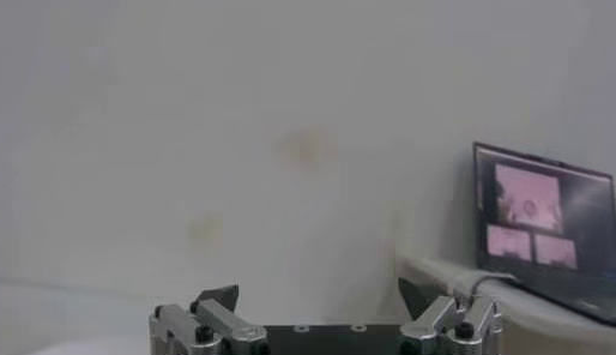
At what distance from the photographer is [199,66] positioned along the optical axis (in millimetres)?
701

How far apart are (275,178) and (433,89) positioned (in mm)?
375

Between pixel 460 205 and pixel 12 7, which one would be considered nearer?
pixel 12 7

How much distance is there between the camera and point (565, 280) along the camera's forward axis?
70.2 centimetres

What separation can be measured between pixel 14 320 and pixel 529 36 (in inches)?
42.31

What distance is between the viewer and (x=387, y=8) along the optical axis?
2.589 ft

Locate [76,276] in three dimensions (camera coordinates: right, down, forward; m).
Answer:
(-0.397, 0.169, 0.657)

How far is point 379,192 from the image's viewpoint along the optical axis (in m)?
0.800

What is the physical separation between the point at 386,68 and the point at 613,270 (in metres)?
0.638

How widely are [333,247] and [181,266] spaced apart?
29.1 cm

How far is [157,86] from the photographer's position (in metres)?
0.684

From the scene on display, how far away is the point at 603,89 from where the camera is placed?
938mm

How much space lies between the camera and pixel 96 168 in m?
0.662

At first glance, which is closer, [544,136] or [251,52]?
[251,52]

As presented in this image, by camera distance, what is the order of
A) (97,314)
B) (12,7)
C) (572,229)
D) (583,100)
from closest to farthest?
(97,314) < (12,7) < (572,229) < (583,100)

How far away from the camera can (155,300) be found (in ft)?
2.244

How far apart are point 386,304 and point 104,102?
2.153 feet

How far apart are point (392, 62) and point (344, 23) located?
0.121 m

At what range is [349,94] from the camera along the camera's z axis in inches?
30.48

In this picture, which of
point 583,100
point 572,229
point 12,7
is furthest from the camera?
point 583,100

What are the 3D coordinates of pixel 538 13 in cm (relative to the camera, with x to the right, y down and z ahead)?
(50.4, -35.7, 88.2)

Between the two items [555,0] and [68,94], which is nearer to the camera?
[68,94]

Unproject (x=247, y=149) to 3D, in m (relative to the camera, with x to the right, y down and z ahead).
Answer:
(-0.111, -0.051, 0.727)
